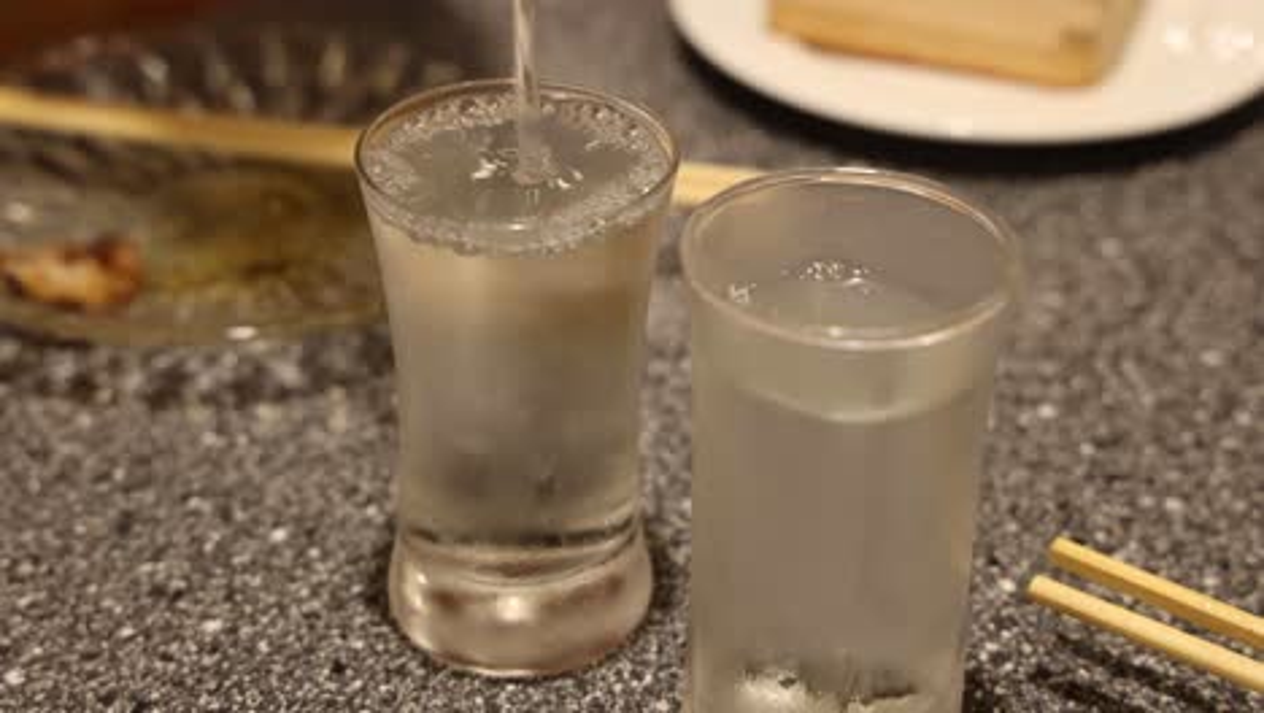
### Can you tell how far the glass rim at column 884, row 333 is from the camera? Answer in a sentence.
It's roughly 40.9 cm from the lens.

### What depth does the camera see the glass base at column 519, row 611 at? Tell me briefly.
About 48.4 cm from the camera.

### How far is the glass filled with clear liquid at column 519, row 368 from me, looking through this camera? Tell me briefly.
Maybe 45.9 cm.

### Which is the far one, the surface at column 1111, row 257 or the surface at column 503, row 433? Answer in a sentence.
It would be the surface at column 1111, row 257.

